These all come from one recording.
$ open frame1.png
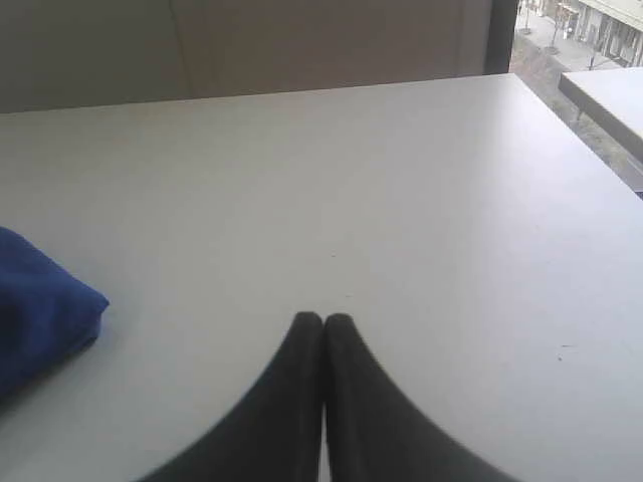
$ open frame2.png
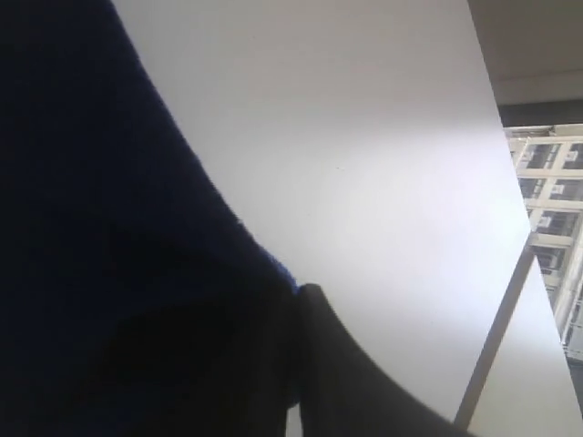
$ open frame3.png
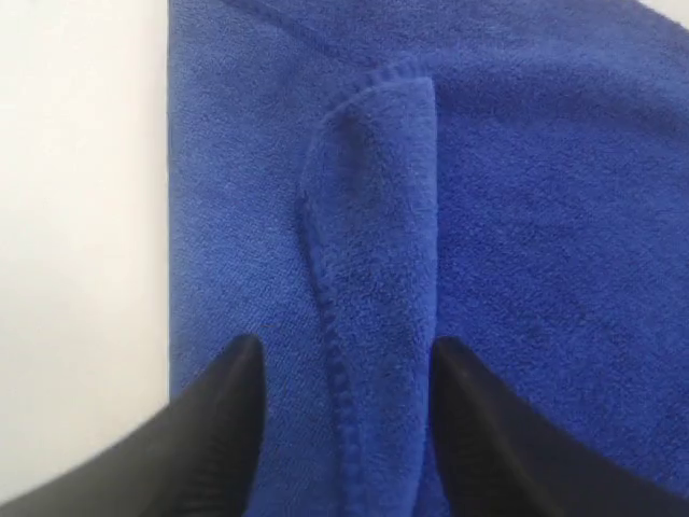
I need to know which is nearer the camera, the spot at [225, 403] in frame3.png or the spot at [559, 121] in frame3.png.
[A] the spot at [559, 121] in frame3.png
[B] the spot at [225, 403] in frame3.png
B
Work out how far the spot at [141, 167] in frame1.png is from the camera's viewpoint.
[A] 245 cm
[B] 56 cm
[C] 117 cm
B
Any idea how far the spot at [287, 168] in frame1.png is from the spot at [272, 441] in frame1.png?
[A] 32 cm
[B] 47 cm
B
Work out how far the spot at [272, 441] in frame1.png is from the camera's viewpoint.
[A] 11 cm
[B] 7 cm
B
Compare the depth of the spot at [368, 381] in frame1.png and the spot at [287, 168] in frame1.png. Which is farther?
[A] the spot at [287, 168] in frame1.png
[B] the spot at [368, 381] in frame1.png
A
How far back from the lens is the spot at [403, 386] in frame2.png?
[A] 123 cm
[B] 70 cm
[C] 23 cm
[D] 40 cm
D
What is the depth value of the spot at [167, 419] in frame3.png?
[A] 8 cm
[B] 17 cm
A
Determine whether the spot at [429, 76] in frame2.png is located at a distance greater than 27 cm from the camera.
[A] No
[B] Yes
B
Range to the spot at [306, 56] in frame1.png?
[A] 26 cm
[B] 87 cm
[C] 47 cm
B
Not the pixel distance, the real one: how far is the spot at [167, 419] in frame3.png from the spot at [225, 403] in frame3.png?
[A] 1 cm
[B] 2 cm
A
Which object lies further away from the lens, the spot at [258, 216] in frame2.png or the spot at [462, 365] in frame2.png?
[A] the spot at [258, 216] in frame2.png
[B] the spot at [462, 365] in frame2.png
B
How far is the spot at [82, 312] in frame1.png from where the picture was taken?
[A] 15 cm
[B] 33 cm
B
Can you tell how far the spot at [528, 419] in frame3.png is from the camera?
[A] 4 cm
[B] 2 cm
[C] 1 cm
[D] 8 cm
D
